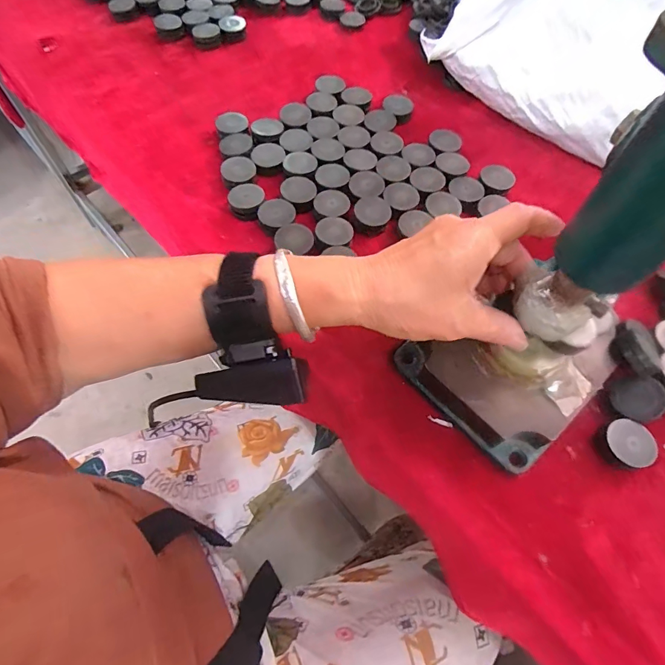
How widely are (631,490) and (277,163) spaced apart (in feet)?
1.29

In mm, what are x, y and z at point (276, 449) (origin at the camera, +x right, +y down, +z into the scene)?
(-58, 121, 425)

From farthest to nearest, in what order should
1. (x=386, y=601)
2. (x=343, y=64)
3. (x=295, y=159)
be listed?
1. (x=343, y=64)
2. (x=295, y=159)
3. (x=386, y=601)

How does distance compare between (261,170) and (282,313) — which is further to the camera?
(261,170)

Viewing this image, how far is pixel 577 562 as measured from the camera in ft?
0.84

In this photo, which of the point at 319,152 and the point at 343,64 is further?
the point at 343,64

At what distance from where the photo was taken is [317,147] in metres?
0.41

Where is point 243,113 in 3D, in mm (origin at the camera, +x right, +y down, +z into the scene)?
(-94, -230, 431)

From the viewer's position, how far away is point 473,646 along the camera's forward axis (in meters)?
0.34

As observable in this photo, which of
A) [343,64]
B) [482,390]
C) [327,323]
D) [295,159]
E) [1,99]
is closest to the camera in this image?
[327,323]

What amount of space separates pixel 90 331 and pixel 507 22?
1.515ft

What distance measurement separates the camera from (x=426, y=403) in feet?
0.98

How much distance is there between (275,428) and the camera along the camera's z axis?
1.405 ft

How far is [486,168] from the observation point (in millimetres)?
401

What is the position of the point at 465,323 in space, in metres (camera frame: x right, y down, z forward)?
(0.077, -0.005, 0.238)

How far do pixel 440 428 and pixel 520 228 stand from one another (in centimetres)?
14.2

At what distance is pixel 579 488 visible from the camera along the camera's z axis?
28.1 centimetres

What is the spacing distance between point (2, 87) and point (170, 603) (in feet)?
3.55

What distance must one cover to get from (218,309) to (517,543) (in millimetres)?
233

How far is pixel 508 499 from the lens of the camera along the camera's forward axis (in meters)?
0.27

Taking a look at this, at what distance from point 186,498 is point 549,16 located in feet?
1.86

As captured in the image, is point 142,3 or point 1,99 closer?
point 142,3

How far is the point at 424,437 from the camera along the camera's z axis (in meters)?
0.29
